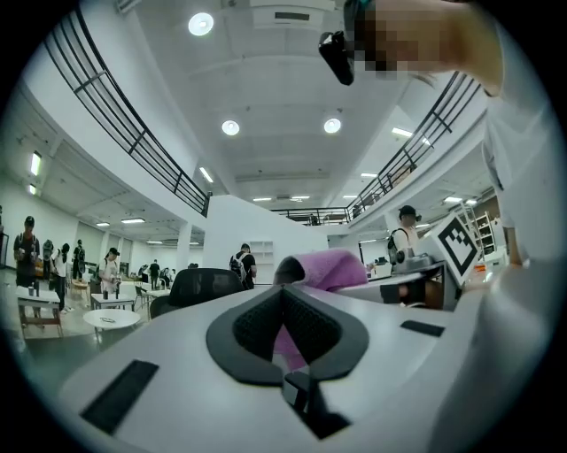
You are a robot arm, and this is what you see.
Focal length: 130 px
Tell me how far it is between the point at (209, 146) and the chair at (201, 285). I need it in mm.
4695 millimetres.
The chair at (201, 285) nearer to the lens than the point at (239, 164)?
Yes.
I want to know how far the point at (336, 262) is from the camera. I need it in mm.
165 millimetres.
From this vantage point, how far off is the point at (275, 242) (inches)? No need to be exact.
138 inches.
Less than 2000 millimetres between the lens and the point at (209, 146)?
No.
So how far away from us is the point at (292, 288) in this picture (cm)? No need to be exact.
10 centimetres.
